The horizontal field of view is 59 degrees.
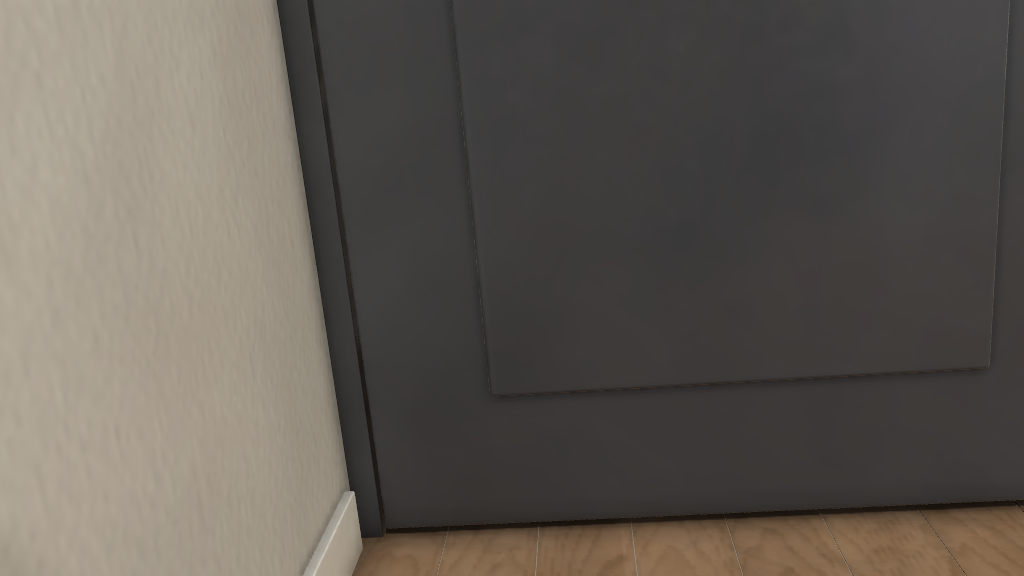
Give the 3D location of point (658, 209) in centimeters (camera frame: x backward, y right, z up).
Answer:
(-87.7, 14.2, 7.6)

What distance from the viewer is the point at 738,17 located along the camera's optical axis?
82.5 centimetres

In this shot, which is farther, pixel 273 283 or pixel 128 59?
pixel 273 283

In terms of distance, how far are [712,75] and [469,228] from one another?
0.27m

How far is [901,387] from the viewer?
0.92m

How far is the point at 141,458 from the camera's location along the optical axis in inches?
21.52

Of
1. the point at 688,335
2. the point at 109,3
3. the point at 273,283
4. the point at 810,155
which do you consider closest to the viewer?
the point at 109,3

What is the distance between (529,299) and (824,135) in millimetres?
321

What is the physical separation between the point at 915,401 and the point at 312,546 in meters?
0.61

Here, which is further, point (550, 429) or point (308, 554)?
point (550, 429)

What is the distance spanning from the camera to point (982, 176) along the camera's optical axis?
849 mm

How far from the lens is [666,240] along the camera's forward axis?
88.5 centimetres

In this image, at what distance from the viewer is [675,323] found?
2.976 feet

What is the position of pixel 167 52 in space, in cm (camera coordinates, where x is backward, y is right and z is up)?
(-61.8, -23.5, 16.1)

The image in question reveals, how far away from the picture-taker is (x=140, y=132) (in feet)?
1.88

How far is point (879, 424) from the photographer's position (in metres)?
0.93

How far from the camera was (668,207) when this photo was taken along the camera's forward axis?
876 millimetres

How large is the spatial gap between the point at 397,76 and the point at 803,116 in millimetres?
384

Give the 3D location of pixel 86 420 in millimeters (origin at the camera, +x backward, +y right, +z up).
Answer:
(-491, -230, -72)

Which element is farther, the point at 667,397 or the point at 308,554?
the point at 667,397

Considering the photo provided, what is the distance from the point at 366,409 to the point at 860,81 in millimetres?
588

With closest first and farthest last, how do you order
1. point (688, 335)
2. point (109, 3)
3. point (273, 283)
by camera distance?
1. point (109, 3)
2. point (273, 283)
3. point (688, 335)

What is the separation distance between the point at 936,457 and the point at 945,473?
2.1 centimetres
